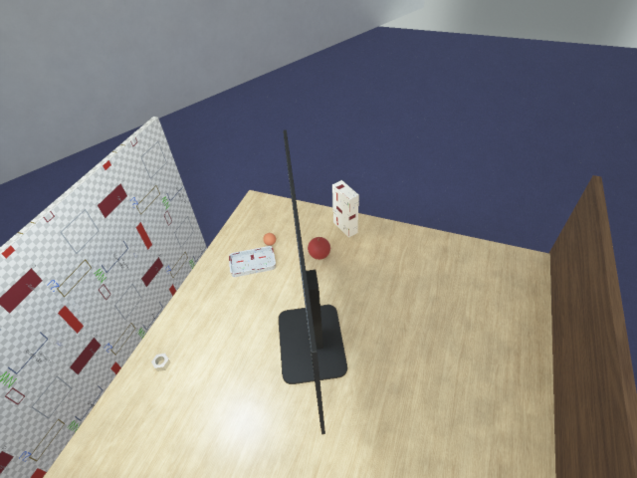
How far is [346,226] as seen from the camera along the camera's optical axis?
133.4cm

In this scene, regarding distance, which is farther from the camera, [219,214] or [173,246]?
[219,214]

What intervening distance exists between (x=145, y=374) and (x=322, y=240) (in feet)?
2.034

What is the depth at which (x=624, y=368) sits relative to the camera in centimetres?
70.8

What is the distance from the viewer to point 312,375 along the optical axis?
1029 mm

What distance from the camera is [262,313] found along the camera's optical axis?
3.853ft

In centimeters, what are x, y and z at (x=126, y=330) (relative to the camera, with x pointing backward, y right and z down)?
(-156.1, -73.9, 35.1)

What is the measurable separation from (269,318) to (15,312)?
27.22 inches

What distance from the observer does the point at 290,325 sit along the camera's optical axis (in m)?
1.132

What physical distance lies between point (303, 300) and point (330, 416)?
1.128ft

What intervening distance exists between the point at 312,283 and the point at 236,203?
205.4cm

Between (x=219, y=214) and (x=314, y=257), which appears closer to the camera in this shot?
(x=314, y=257)

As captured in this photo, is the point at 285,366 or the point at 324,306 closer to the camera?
the point at 285,366

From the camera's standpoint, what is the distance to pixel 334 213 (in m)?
1.369

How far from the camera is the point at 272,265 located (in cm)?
127.0

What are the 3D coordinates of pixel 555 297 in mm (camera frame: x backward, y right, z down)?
(-1127, 661, 162)

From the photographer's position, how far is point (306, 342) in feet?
3.589

